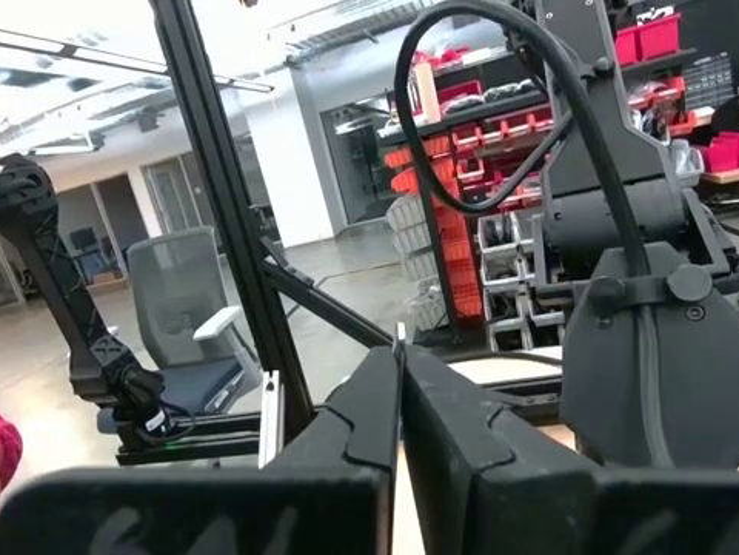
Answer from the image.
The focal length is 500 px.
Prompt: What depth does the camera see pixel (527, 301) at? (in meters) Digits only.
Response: 2.15

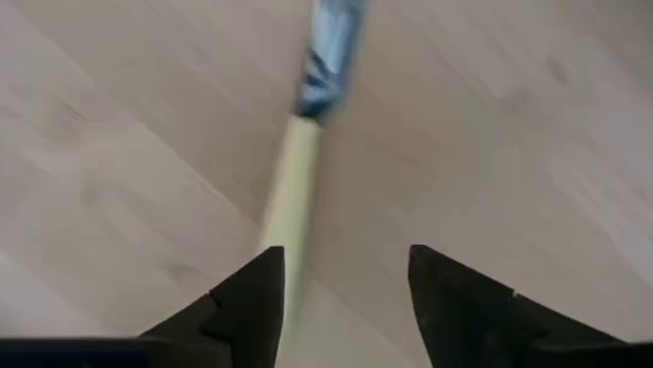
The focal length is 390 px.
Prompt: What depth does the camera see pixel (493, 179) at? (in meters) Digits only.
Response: 0.15

